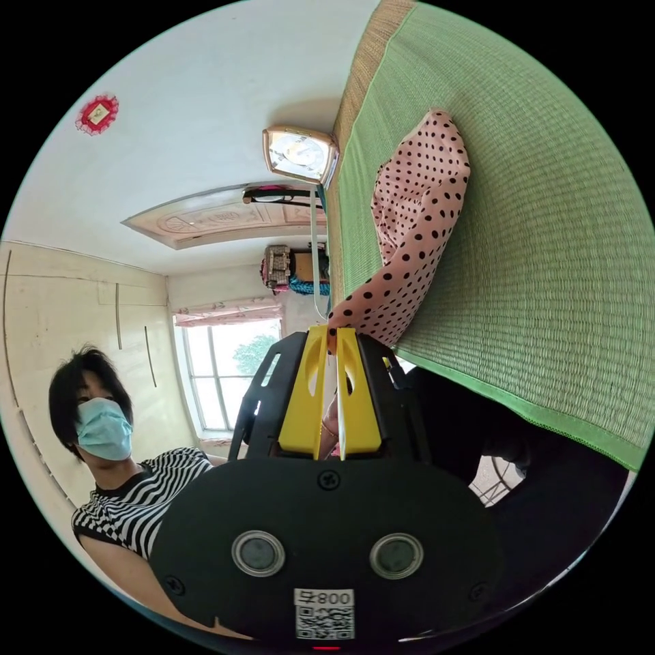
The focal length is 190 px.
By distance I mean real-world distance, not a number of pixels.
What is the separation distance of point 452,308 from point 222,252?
3379 millimetres

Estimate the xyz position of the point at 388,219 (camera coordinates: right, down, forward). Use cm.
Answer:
(13.0, -25.3, 37.6)

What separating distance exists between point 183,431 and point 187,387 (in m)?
1.115

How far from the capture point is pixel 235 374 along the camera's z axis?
406.5 cm

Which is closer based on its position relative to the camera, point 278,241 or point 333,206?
point 333,206

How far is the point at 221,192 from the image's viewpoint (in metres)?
1.232

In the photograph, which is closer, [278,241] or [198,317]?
[278,241]

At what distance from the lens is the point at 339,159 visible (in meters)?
0.772

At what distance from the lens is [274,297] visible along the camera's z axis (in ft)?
12.011

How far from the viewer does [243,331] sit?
3879 mm

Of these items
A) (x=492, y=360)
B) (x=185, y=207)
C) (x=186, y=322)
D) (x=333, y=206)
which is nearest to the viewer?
(x=492, y=360)

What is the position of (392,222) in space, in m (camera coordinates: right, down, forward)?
(0.137, -0.240, 0.369)

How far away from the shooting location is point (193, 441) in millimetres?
3720

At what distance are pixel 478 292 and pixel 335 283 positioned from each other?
101.2 cm

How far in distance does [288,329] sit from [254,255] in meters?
1.560

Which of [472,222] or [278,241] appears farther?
[278,241]

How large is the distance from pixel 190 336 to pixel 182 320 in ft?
1.719

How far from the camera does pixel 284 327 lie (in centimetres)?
380.4

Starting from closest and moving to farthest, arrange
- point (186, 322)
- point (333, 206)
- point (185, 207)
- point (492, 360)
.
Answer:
point (492, 360)
point (333, 206)
point (185, 207)
point (186, 322)

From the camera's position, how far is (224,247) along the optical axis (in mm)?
2500

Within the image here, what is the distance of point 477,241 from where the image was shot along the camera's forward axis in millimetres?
191

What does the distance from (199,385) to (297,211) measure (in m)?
4.456

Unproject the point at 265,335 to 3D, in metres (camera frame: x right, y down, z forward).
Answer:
(-1.389, 0.069, 3.952)
